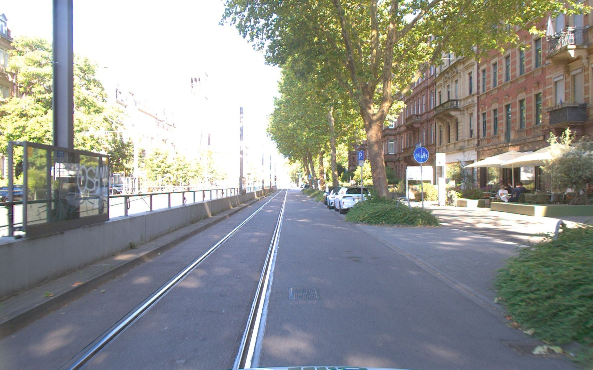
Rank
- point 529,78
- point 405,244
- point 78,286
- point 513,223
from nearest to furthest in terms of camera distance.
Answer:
point 78,286 → point 405,244 → point 513,223 → point 529,78

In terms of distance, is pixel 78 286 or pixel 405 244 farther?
pixel 405 244

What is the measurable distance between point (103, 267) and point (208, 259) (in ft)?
7.31

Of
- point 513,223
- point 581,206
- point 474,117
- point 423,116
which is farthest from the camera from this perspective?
point 423,116

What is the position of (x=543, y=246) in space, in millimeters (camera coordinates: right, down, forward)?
(3466, 875, 7130)

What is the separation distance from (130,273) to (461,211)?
18533 millimetres

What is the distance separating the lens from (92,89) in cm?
5823

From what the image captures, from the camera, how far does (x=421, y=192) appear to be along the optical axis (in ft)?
126

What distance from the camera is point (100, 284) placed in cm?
744

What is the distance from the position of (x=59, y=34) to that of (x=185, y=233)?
22.7 ft

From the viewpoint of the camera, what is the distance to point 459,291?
24.4 feet

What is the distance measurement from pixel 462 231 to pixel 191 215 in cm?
896

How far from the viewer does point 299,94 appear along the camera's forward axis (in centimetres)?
4860

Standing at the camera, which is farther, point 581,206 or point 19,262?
point 581,206

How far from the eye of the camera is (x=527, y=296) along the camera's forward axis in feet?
19.3

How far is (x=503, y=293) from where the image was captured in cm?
671

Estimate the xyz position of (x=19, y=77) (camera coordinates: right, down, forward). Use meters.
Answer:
(-28.25, -9.99, 50.03)

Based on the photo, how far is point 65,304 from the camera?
629 cm

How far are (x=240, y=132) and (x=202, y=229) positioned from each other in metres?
22.0

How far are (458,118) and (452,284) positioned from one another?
41225mm

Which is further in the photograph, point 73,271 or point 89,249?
point 89,249

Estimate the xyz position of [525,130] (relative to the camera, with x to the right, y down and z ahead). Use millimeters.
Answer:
(15526, -3404, 34574)

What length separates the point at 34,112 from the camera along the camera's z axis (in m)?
50.0
